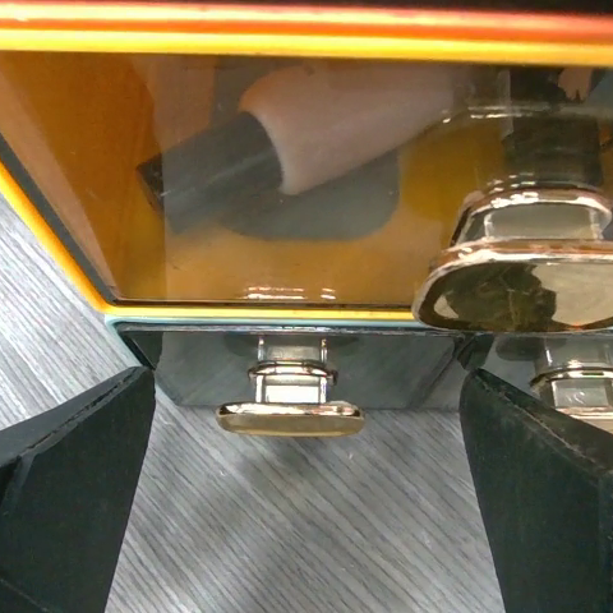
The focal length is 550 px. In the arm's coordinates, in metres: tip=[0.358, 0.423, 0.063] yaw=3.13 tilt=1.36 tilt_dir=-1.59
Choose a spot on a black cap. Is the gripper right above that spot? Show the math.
Black cap: pixel (217, 169)
Spot straight below the gripper: (302, 380)
Error right in the image ~ -0.014 m
Error up in the image ~ 0.001 m
Image right, in the arm's axes = (cos(yaw), sin(yaw)) = (cos(3.13), sin(3.13)) = (-1.000, 0.012)
Image up, in the arm's axes = (-sin(yaw), cos(yaw)) = (-0.012, -1.000)
Move = error right * image right + error up * image up = -0.014 * (-1.000, 0.012) + 0.001 * (-0.012, -1.000) = (0.014, -0.001) m
Target = tip + move = (0.358, 0.423) + (0.014, -0.001) = (0.372, 0.422) m
Length of the move = sqrt(0.014**2 + (-0.001)**2) = 0.014 m
Lined up (within 0.02 m)? 0.014 < 0.02, so yes
